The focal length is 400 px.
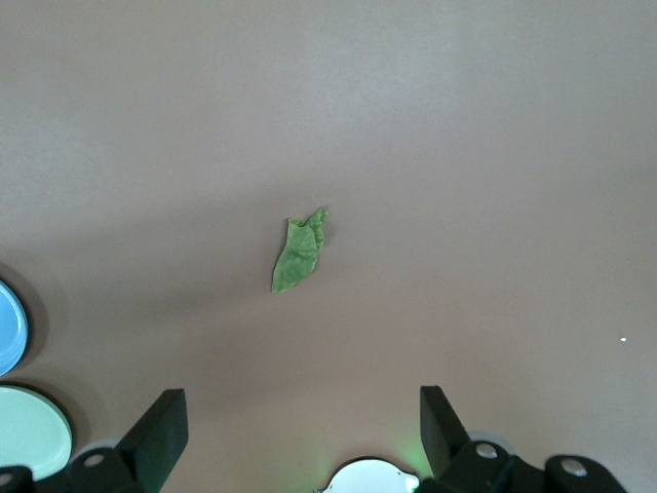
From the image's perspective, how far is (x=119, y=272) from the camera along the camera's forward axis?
0.595 meters

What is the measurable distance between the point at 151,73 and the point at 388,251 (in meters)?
0.410

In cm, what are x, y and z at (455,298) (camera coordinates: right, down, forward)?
(19.7, 8.0, 62.9)

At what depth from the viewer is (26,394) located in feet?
2.042

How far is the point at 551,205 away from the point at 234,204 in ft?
1.547

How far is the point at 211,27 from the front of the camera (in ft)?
1.672

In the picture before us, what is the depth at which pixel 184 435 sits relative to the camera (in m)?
0.151

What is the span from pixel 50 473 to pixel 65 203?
18.08 inches

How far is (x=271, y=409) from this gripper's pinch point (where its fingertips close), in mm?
558

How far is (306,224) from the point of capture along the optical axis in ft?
1.911

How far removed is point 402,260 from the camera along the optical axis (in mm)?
608

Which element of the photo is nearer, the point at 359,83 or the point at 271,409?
the point at 359,83

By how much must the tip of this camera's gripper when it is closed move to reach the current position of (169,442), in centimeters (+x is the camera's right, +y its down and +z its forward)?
(-4.4, 0.6, -3.0)

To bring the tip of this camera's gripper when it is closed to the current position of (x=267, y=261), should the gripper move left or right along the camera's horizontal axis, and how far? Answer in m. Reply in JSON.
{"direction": "left", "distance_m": 0.085}

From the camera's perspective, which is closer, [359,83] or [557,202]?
[359,83]

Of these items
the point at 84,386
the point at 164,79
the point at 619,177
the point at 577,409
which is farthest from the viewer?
the point at 577,409

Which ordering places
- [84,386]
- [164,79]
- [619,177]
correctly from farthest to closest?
1. [84,386]
2. [619,177]
3. [164,79]

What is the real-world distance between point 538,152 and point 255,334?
1.661 ft

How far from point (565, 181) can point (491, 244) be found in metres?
0.140

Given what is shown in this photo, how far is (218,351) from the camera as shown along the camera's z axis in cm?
63.8

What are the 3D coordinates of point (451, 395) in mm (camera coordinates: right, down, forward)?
(206, 254, 679)

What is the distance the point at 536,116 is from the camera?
0.556 metres

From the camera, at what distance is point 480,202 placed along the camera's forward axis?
58.7 centimetres

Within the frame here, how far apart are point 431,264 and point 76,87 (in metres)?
0.555

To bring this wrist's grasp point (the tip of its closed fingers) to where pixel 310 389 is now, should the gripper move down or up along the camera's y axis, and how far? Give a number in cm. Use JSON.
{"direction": "down", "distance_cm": 17.7}

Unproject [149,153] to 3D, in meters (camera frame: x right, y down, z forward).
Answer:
(-0.252, -0.132, 0.550)

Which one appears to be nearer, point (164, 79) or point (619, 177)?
point (164, 79)
